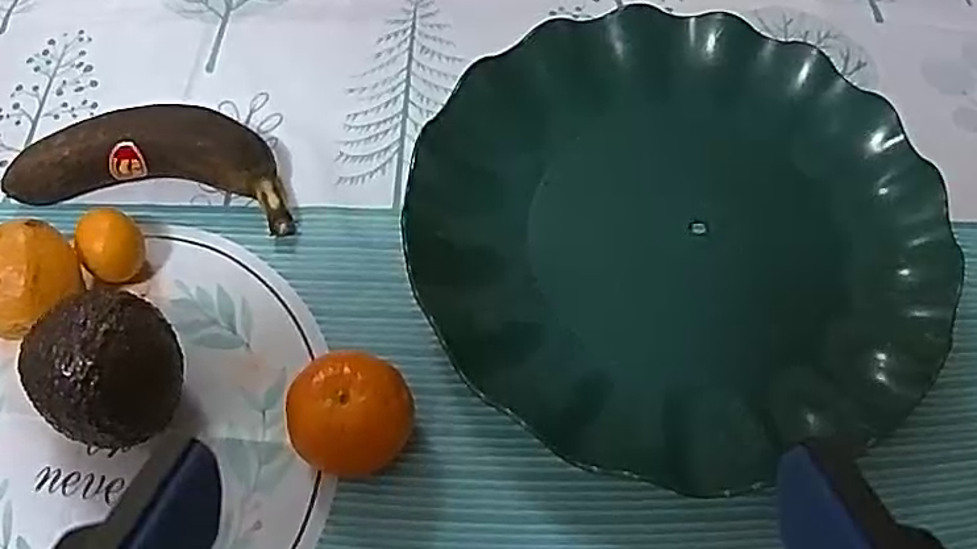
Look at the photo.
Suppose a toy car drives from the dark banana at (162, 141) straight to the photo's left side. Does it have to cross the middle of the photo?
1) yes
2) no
2
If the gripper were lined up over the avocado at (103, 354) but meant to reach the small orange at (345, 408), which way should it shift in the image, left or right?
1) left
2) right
2
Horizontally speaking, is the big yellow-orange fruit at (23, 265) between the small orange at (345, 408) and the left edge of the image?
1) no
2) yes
2
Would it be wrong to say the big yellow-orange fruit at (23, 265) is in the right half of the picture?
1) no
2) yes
2
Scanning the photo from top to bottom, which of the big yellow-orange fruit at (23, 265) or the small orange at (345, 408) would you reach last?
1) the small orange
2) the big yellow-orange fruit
1
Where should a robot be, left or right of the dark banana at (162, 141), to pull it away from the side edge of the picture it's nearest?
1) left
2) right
2
